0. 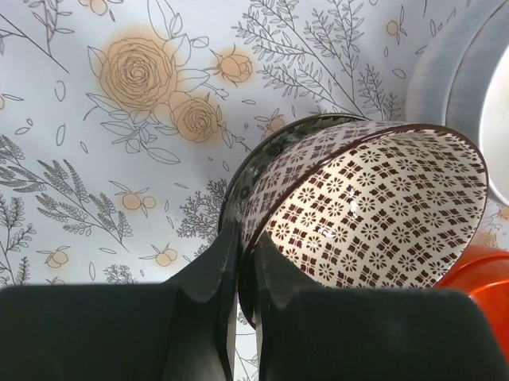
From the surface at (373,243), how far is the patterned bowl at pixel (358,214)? approximately 19 millimetres
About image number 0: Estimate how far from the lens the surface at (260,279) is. approximately 86 millimetres
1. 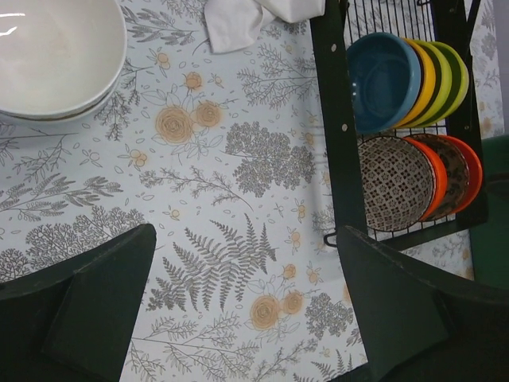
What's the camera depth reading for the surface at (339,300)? approximately 423 millimetres
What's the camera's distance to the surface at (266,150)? approximately 379 millimetres
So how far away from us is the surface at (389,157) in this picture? approximately 376 millimetres
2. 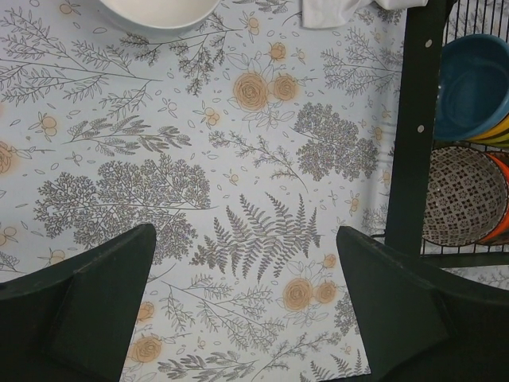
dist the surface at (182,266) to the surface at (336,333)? approximately 223 millimetres
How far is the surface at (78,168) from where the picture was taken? approximately 274 millimetres
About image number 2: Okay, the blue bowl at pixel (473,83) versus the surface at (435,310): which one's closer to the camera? the surface at (435,310)
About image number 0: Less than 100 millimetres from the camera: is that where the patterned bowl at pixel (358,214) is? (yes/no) no
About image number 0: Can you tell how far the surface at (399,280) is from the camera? approximately 167 millimetres
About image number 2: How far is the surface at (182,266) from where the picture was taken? approximately 315 millimetres
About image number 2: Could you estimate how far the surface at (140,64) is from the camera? approximately 287 millimetres
